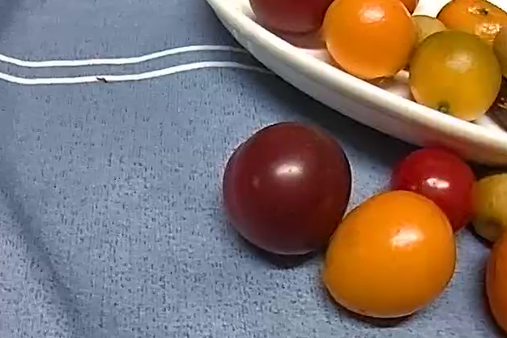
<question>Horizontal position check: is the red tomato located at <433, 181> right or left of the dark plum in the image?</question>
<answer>Right.</answer>
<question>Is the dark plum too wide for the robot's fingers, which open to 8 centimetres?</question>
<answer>No.</answer>
